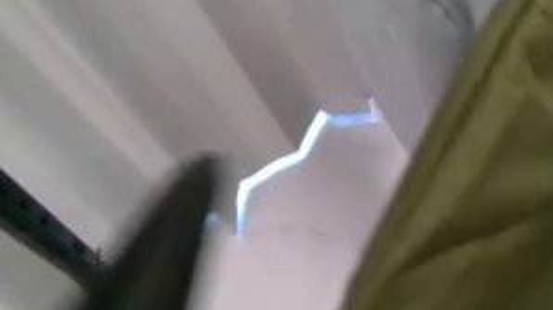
Camera distance of point 203,6 in centimeters? Digits only. 121
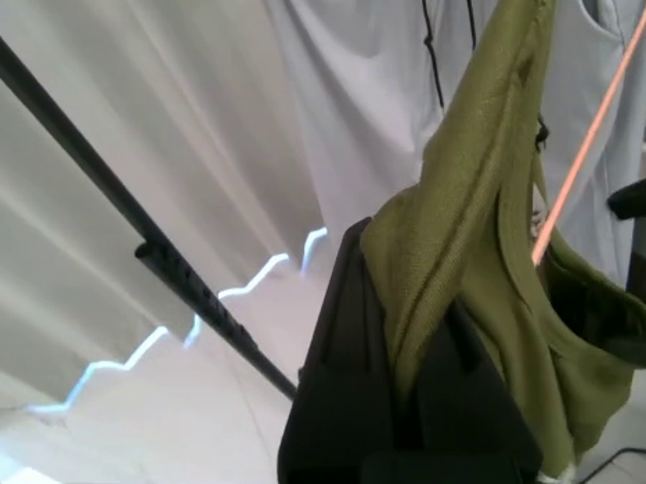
Camera distance of point 8,310 in centimeters? Digits only. 117
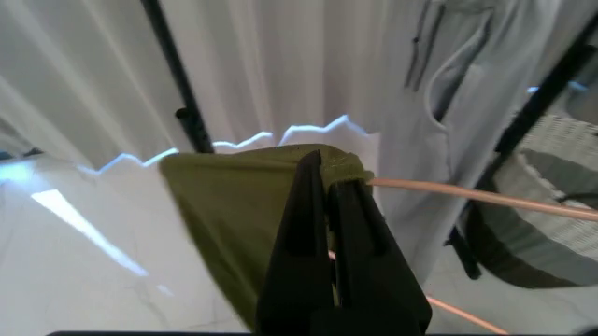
Camera distance of point 154,210 in centimeters? Digits only. 124
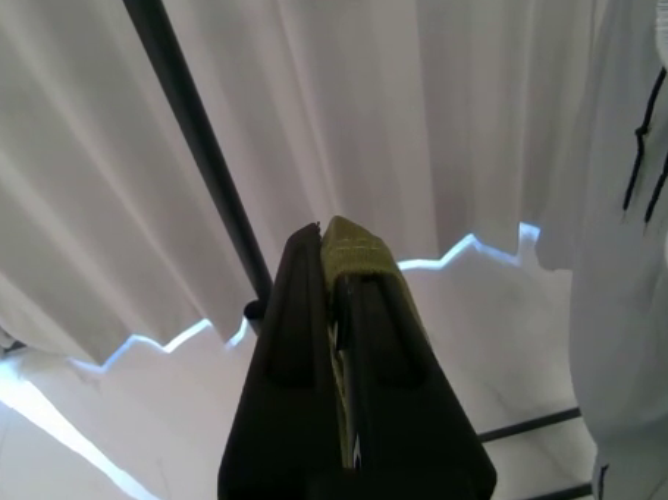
Camera distance of point 156,43 in centimeters? Digits only. 28
